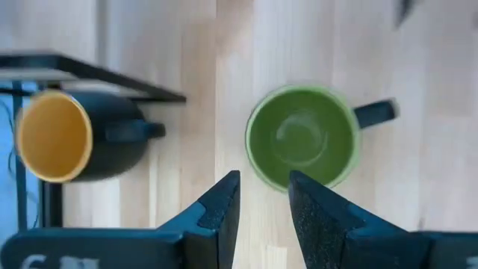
Hauling the green-lined mug near (302, 138) over to the yellow mug near (56, 134), which side of the green-lined mug near (302, 138) is the leading side, right or left?
Left

Suppose a coordinate system puts the green-lined mug near (302, 138) at a lower x than the yellow mug near (56, 134). Toward which image side, right or left, does x increase?
Left

